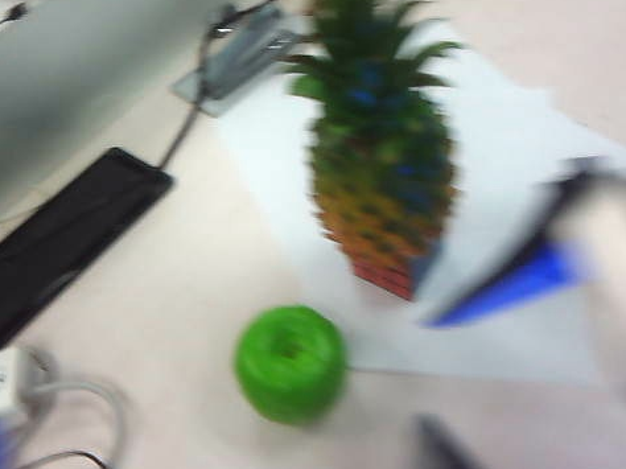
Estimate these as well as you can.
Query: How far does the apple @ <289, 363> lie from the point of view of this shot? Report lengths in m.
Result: Estimated at 0.397 meters.
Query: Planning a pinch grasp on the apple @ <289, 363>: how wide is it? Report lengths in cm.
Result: Around 7.7 centimeters, I'd say.
